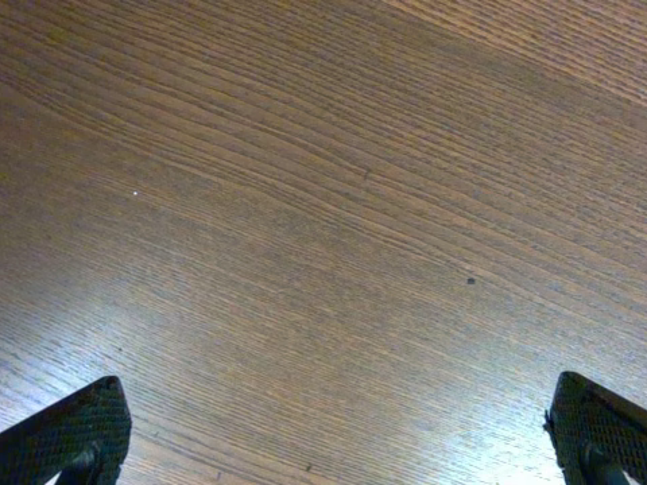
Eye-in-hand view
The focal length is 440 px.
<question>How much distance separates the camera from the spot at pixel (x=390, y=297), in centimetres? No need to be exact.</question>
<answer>23 centimetres, roughly.</answer>
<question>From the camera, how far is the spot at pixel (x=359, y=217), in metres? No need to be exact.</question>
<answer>That's 0.22 metres.</answer>
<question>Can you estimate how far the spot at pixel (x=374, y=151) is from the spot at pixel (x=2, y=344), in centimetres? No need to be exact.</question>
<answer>About 24 centimetres.</answer>
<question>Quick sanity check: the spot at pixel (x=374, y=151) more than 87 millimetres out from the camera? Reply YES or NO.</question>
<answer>YES</answer>
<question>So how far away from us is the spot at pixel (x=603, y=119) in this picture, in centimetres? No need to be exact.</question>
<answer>It's about 20 centimetres away.</answer>
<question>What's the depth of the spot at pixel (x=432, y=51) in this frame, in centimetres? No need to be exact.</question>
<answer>I'd say 20 centimetres.</answer>
